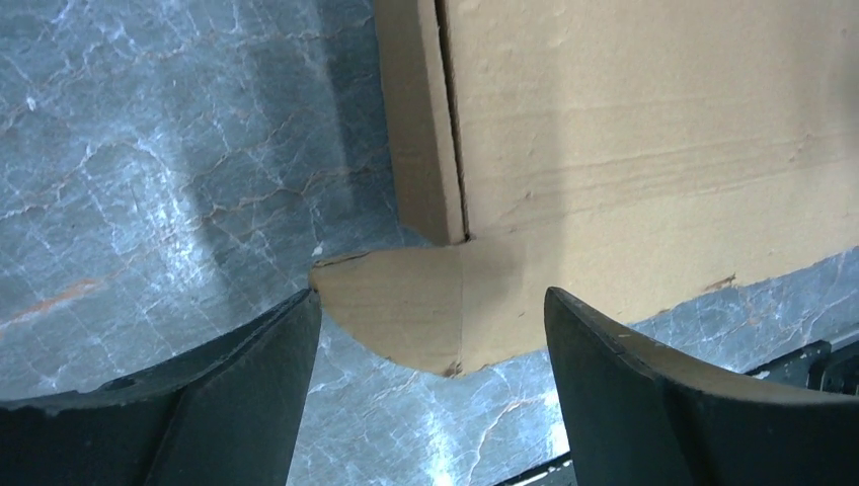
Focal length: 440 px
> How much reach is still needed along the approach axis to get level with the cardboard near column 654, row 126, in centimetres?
6 cm
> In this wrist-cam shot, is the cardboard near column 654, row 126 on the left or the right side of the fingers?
right
